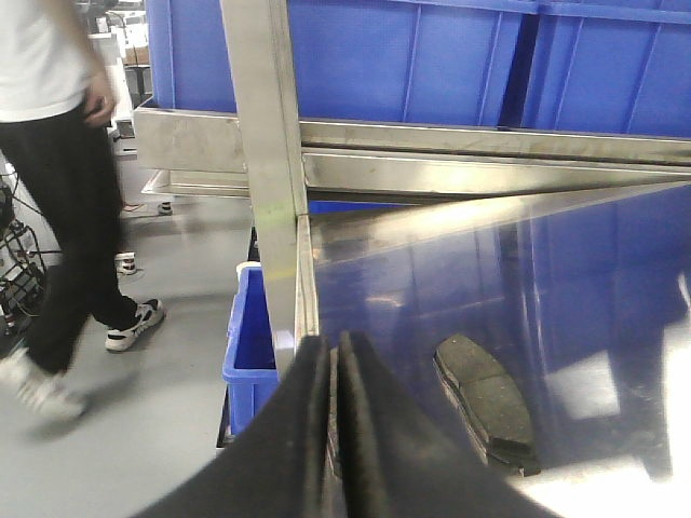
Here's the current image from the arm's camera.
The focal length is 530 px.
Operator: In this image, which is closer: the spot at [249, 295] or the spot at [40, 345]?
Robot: the spot at [249, 295]
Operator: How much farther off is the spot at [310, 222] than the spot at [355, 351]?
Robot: 515 mm
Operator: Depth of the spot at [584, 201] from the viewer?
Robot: 630 mm
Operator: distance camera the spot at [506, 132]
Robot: 647 mm
